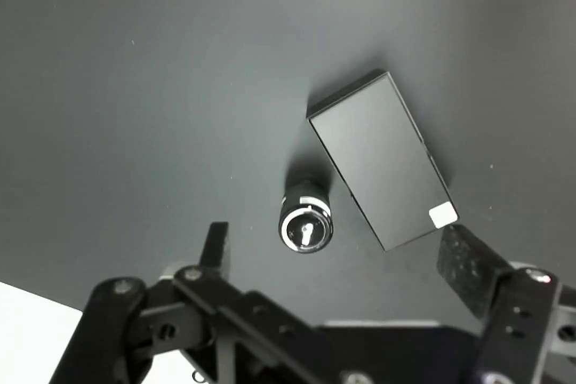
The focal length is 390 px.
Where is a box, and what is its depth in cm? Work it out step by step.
Location: (382, 159)
Endpoints: (345, 183), (423, 140)
Apparent size = sqrt((423 - 345)^2 + (183 - 140)^2) = 89 px
Real size: about 10.0 cm
Distance = focal length * real size / apparent size = 390 * 10.0 / 89 = 43.8 cm
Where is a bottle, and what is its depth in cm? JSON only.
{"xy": [305, 226], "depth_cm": 44.8}
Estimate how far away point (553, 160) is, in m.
0.508
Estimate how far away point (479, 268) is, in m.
0.131
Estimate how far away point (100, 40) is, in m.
0.518
